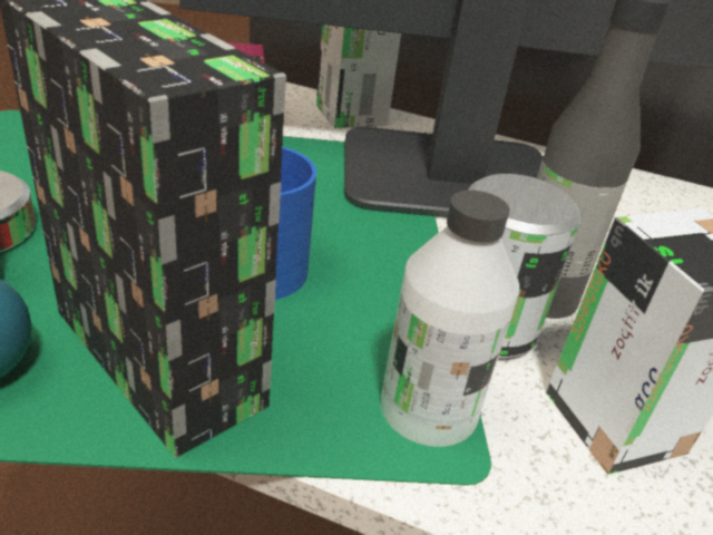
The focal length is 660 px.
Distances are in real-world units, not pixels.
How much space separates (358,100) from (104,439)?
0.492 meters

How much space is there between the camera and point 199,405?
358 millimetres

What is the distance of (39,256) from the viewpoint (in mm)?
501

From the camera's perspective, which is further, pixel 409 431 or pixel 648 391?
pixel 409 431

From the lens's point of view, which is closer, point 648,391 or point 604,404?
point 648,391

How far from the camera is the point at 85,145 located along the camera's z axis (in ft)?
1.023

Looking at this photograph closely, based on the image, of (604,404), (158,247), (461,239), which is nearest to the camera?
(158,247)

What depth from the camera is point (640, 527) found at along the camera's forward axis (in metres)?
0.367

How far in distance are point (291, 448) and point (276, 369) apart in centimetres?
6.5

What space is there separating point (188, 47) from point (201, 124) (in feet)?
0.175

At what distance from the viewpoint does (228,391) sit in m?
0.370

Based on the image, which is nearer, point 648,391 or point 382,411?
point 648,391

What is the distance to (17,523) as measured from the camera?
1045 mm

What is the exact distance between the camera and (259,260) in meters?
0.333

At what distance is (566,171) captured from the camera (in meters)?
0.449

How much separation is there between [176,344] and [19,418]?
12.8 cm

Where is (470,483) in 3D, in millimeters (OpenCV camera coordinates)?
(65, 122, 377)

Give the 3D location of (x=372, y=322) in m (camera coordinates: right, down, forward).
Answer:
(0.012, 0.040, 0.482)

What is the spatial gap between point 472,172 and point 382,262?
165 millimetres

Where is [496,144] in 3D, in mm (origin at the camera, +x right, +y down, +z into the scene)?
(156, -138, 743)

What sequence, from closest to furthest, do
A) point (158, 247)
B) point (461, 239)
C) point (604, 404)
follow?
point (158, 247)
point (461, 239)
point (604, 404)

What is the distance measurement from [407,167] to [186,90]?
429 mm

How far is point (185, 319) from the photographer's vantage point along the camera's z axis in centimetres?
31.8
